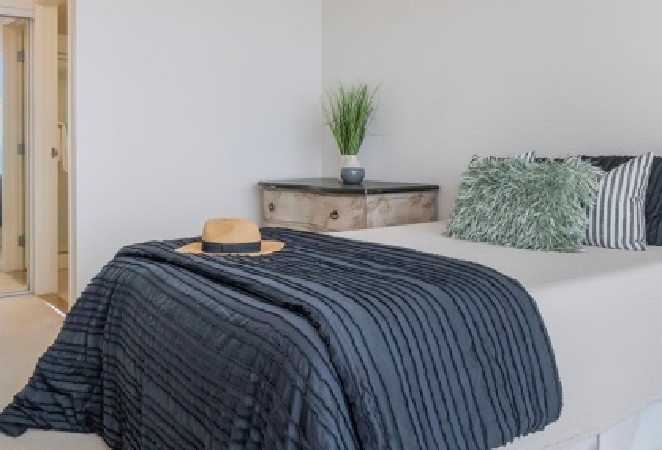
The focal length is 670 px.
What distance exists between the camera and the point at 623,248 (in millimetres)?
2613

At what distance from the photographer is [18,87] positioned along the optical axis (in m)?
5.11

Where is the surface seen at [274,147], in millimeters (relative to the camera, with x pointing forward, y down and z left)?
(5152, -606, 422)

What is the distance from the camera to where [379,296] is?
5.85ft

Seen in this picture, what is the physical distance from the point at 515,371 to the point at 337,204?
2.43 m

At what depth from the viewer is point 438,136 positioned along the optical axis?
4244 millimetres

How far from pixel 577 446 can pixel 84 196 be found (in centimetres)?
332

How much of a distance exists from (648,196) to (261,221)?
3.02m

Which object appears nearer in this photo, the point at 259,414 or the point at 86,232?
the point at 259,414

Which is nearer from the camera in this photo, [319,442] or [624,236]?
[319,442]

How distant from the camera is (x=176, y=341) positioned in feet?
6.66

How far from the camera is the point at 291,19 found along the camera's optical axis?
5116 millimetres

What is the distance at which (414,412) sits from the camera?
63.6 inches

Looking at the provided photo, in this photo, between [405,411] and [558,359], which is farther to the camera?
[558,359]

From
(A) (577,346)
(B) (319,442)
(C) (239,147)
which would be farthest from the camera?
(C) (239,147)

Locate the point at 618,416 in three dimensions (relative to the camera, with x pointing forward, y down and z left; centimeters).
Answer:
(215, 61, -93)

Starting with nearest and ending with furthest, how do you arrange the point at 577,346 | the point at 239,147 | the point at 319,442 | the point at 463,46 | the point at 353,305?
the point at 319,442
the point at 353,305
the point at 577,346
the point at 463,46
the point at 239,147

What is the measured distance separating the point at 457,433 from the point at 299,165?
3.80 meters

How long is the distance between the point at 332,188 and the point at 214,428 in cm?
253

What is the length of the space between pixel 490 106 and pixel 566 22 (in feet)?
2.24

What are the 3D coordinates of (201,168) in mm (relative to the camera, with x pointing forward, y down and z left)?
(4815, -416, 901)

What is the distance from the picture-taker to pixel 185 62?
15.3 feet

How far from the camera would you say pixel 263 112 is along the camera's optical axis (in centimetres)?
506
